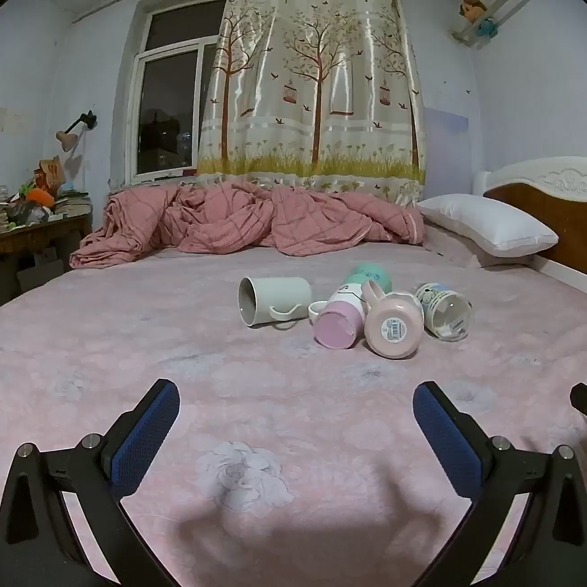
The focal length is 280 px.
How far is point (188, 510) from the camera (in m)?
0.145
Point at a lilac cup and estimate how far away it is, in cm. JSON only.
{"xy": [338, 323], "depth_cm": 38.5}
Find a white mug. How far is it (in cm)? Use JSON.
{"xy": [275, 300], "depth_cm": 44.6}
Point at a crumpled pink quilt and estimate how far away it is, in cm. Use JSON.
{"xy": [241, 221], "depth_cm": 104.6}
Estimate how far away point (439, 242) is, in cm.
113.0
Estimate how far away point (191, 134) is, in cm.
138.3
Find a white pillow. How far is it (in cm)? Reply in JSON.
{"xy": [485, 221], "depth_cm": 81.7}
